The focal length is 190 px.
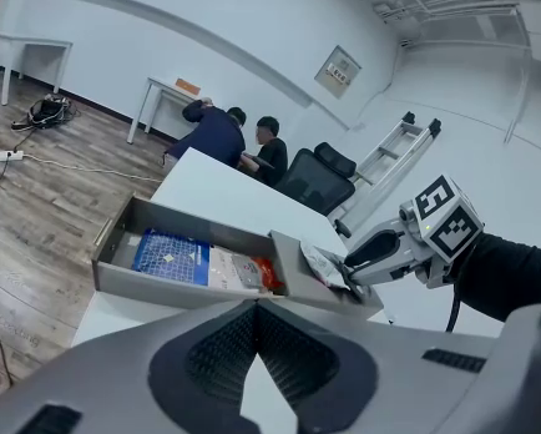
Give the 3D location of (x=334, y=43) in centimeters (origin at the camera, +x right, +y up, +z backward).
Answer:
(85.5, 216.9, -178.8)

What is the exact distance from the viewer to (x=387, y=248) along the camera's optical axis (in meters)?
0.298

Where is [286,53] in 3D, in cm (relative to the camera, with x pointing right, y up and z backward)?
(22.2, 195.9, -180.9)

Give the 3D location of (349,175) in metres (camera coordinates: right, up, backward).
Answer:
(0.614, 0.318, -1.389)

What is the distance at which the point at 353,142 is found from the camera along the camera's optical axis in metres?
2.409

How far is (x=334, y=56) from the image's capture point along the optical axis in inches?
74.76

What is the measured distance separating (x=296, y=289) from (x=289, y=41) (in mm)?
2649

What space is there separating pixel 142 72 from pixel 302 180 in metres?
2.373

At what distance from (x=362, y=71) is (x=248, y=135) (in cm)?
182.2

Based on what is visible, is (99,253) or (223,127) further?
(223,127)

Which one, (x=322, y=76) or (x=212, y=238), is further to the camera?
(x=322, y=76)

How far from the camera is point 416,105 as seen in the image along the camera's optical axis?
169.1 cm

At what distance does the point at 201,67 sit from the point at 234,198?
2.333m

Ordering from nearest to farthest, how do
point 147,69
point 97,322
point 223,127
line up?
point 97,322 < point 223,127 < point 147,69

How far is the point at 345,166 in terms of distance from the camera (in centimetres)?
140.6

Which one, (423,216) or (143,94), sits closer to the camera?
(423,216)

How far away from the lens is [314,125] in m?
2.439

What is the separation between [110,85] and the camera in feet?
5.329

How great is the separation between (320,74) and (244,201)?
2459mm

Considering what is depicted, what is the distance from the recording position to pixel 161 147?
204.5 centimetres

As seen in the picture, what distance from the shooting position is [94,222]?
87.5cm

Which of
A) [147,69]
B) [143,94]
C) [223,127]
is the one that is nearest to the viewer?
[223,127]

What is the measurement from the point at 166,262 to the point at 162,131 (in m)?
2.657
